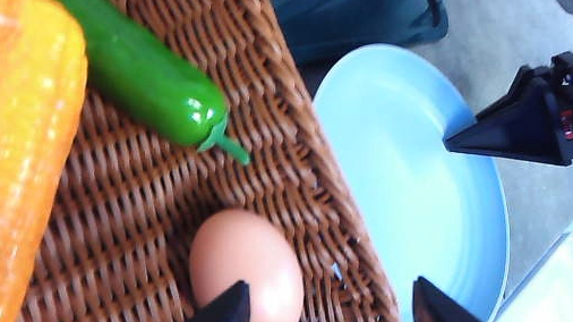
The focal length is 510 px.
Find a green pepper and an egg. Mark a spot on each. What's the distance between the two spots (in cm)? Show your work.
Green pepper: pixel (167, 94), depth ~ 20.5 cm
Egg: pixel (237, 245), depth ~ 21.0 cm
Gap in the image plane ~ 6.7 cm
Depth gap = 21.0 - 20.5 = 0.5 cm
Straight-line distance = sqrt(gap in the image plane**2 + depth gap**2) = sqrt(6.7**2 + 0.5**2) = 6.7 cm
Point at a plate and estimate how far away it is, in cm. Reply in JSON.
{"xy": [430, 202], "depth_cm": 38.0}
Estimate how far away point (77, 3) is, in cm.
19.7
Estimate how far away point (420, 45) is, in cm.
42.8
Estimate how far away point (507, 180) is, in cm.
47.3
